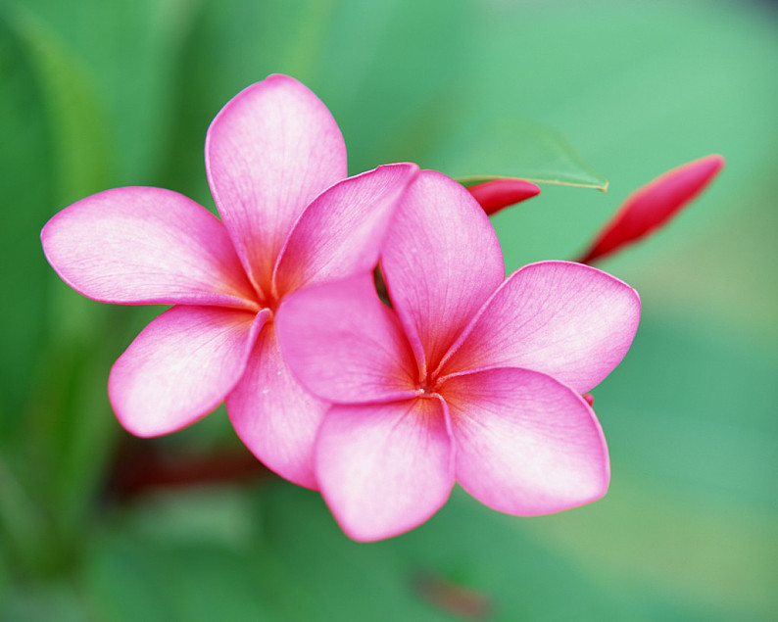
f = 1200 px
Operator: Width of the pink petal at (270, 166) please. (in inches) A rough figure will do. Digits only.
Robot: 1
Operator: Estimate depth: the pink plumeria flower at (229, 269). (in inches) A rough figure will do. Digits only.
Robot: 10
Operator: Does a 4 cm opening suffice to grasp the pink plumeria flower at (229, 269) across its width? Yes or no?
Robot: no
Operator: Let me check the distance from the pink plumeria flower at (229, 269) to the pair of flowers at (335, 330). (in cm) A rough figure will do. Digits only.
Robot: 4
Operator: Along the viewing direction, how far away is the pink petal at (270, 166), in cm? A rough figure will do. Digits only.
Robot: 24
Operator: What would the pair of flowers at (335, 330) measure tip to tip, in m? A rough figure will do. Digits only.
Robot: 0.11
